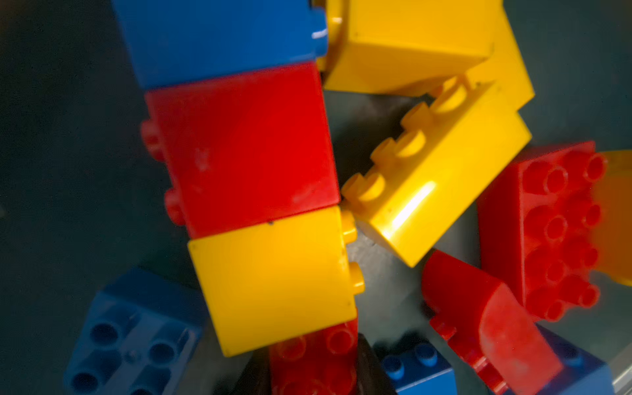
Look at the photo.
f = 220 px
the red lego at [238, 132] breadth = 4.0 centimetres
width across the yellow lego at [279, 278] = 4.0 centimetres
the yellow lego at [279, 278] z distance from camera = 6.2 centimetres
